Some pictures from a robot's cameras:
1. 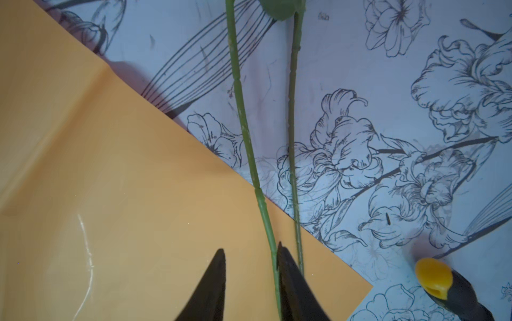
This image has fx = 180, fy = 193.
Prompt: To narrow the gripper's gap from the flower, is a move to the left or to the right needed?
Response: right

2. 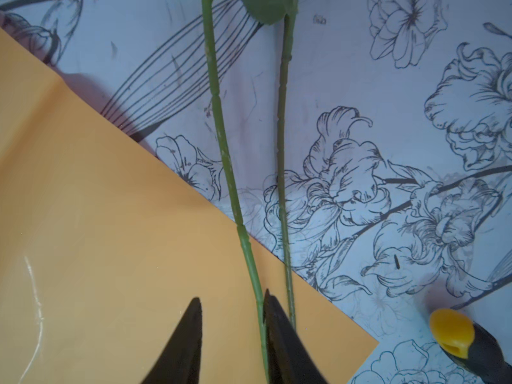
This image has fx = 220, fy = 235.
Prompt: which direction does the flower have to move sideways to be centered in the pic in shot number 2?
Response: left

